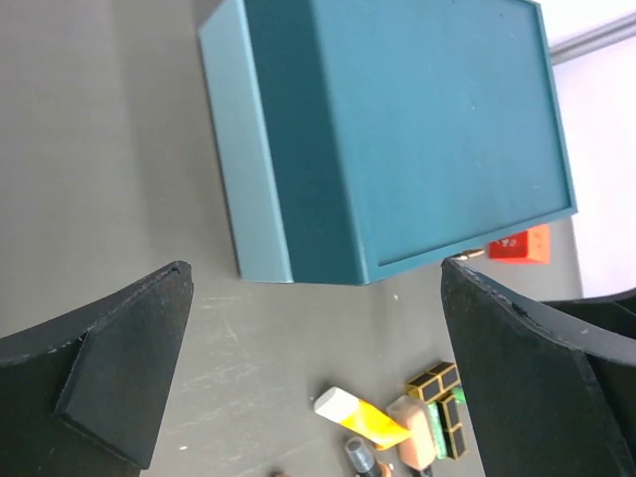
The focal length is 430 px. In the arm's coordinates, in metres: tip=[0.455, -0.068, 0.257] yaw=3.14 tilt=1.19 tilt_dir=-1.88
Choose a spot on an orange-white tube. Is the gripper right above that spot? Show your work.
Orange-white tube: at (336, 405)
Going straight down, the gripper lands at: (138, 290)
Gap right in the picture ≈ 0.189 m
Gap up in the picture ≈ -0.106 m
Picture right, in the arm's axes = (cos(yaw), sin(yaw)) = (cos(3.14), sin(3.14)) = (-1.000, 0.002)
Picture up, in the arm's axes = (-sin(yaw), cos(yaw)) = (-0.002, -1.000)
Move = gap right × picture right + gap up × picture up = 0.189 × (-1.000, 0.002) + (-0.106) × (-0.002, -1.000) = (-0.189, 0.106) m
Target = tip + move = (0.455, -0.068) + (-0.189, 0.106) = (0.266, 0.038) m
Length of the move = √((-0.189)² + 0.106²) = 0.217 m
Lined up (within 0.02 m)? 0.217 ≥ 0.02, so no
